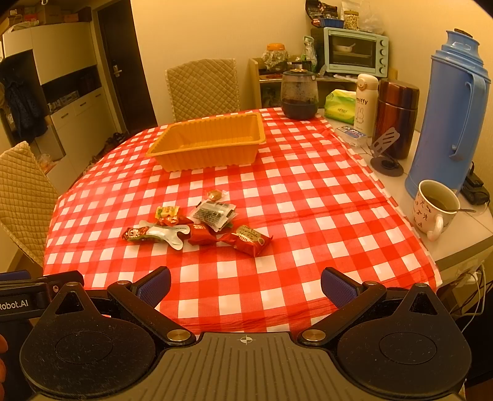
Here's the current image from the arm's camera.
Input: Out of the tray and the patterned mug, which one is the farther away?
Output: The tray.
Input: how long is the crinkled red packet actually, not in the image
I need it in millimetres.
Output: 52 mm.
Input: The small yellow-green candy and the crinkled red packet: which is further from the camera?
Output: The small yellow-green candy.
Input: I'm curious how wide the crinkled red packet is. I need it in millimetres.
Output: 36 mm.
